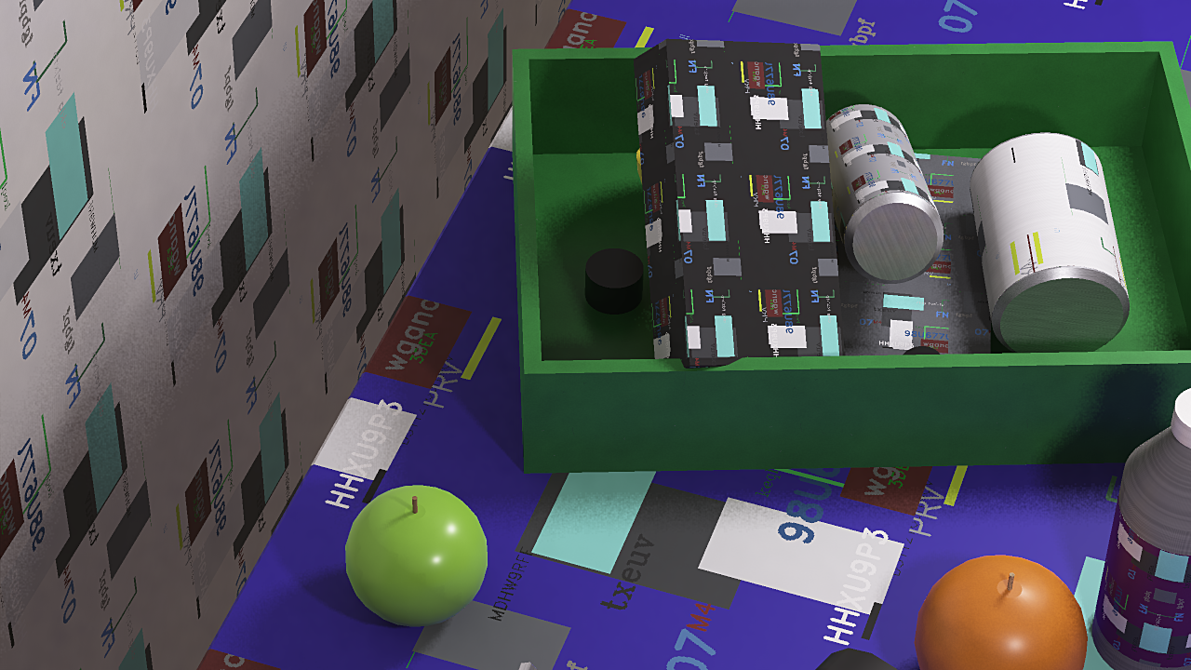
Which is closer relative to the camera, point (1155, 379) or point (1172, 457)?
point (1172, 457)

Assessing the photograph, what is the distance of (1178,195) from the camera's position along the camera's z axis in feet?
5.783

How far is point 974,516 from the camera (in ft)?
5.405

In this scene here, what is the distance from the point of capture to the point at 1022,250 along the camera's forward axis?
1678mm

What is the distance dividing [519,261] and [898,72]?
27.3 centimetres

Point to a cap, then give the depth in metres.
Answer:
[614,281], 1.735 metres

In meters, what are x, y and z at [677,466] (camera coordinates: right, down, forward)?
(0.044, 0.070, 1.664)

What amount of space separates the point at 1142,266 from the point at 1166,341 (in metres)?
0.061

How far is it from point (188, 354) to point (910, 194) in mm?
681

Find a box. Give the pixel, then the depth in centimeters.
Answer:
(737, 201), 163.5 centimeters

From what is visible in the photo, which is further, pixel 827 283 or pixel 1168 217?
pixel 1168 217

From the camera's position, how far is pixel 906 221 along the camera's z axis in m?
1.656

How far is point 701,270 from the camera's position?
1.621 metres

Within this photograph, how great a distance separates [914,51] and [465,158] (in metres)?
0.955

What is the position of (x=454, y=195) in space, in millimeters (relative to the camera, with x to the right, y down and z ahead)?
(-121, -120, 2704)

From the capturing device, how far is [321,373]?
246.4 cm

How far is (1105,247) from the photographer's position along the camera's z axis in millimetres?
1683

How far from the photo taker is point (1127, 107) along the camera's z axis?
183.3 cm

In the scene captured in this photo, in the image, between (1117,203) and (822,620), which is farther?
(1117,203)
